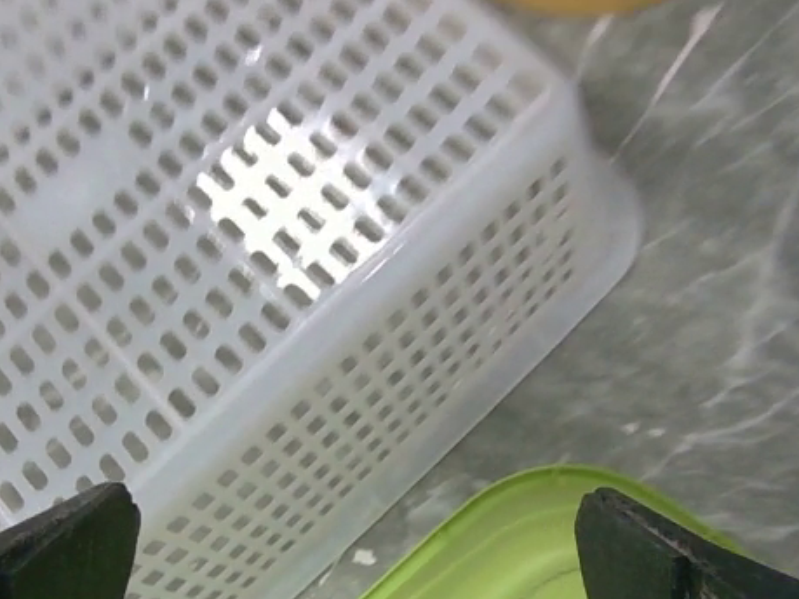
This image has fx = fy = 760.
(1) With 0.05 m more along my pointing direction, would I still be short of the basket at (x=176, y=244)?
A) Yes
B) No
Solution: A
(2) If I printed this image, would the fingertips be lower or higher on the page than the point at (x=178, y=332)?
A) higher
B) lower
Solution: B
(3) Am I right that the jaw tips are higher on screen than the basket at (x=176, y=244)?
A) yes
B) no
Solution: B
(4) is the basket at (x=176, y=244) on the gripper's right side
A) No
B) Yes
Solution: A
